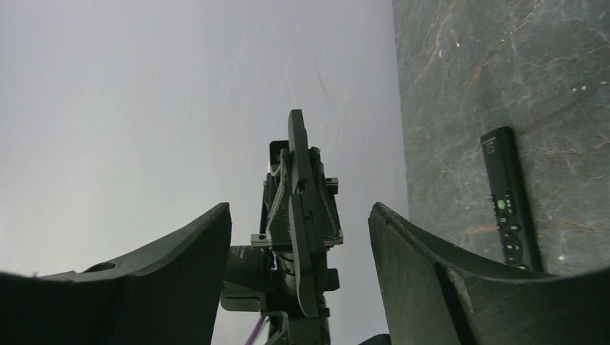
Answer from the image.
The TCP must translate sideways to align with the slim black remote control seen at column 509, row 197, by 8in right.
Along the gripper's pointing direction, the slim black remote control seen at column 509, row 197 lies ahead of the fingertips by 3in.
